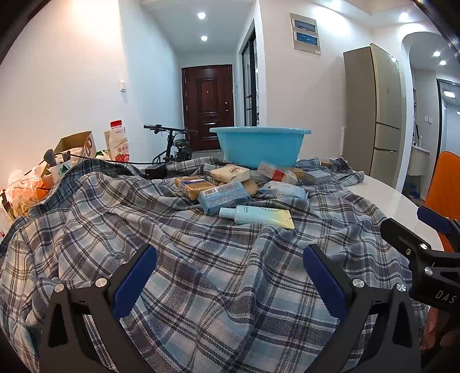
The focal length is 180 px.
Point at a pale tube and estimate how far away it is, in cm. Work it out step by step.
Position in the image: (256, 215)
Opposite edges: (219, 213), (292, 219)
Size in the image = √((292 − 219)² + (219 − 213)²) = 73 px
Real size ≈ 11.2 cm
Distance = focal length × real size ÷ size in the image = 180 × 11.2 ÷ 73 = 27.6 cm
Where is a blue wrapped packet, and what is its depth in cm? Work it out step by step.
Position in the image: (224, 196)
Opposite edges: (201, 206), (244, 188)
Size in the image = √((244 − 201)² + (206 − 188)²) = 47 px
Real size ≈ 7.9 cm
Distance = focal length × real size ÷ size in the image = 180 × 7.9 ÷ 47 = 30.3 cm
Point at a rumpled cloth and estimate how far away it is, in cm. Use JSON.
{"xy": [201, 287], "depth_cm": 14.6}
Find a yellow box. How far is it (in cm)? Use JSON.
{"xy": [191, 185], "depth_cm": 32.3}
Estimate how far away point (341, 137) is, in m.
1.614
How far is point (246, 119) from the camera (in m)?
2.947
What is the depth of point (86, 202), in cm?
24.8
